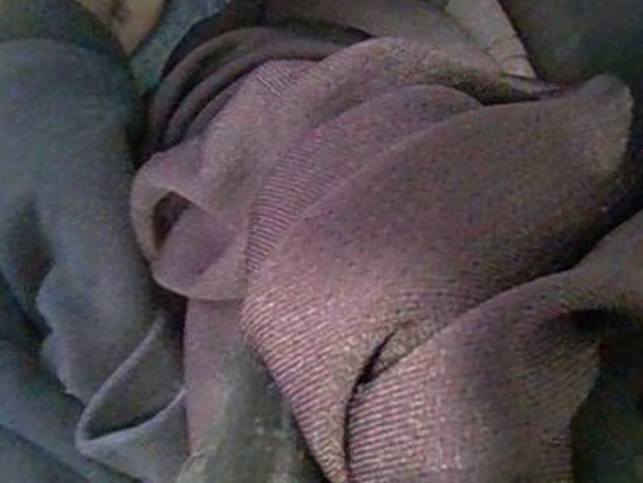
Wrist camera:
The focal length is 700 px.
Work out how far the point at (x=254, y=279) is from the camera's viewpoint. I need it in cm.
7.1 centimeters
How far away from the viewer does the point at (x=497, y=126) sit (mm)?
74 millimeters
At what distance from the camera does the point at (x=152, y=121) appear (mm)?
180 millimeters
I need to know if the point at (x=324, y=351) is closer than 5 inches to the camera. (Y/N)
Y
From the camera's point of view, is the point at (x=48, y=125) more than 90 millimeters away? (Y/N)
Y
